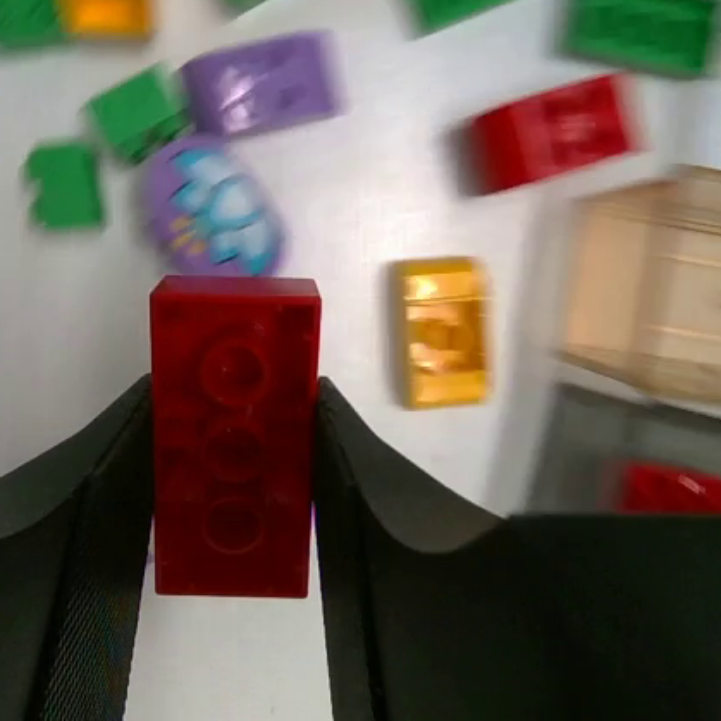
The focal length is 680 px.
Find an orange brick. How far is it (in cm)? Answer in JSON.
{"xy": [437, 331], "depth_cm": 27.2}
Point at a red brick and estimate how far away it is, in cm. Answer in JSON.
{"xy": [233, 437], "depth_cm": 12.7}
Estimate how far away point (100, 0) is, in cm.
24.1
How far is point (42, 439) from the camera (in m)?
0.28
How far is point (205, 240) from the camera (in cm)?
25.0
